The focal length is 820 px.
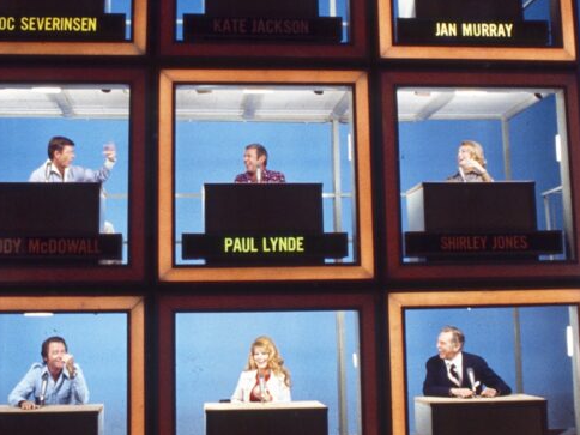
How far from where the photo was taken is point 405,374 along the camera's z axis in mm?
4818

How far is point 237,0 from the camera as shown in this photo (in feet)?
16.4

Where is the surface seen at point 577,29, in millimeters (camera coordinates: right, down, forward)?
(1793, -1182, 5226)

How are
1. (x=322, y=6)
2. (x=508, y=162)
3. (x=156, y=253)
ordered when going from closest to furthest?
(x=156, y=253) < (x=508, y=162) < (x=322, y=6)

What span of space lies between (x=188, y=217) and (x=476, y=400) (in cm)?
330

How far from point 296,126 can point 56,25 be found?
3.05 metres

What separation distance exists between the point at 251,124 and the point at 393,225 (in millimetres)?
2816

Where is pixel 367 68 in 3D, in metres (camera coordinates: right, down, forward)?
(0.47, -0.91, 5.00)

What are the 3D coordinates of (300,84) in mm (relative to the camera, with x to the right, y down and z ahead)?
(60, -809, 4958)

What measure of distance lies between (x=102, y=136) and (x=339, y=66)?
307cm

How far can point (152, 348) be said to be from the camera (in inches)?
184

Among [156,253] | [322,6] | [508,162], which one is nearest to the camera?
[156,253]

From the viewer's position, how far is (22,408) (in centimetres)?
464

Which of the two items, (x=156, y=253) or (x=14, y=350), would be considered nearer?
(x=156, y=253)

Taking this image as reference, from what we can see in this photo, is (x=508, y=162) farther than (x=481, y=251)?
Yes

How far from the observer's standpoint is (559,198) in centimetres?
776

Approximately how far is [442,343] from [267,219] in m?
1.68

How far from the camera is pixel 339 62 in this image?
4967mm

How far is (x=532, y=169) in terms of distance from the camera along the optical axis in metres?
7.79

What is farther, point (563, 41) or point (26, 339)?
point (26, 339)

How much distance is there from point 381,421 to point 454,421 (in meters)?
0.46

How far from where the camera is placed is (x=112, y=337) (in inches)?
282

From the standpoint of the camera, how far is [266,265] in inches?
189
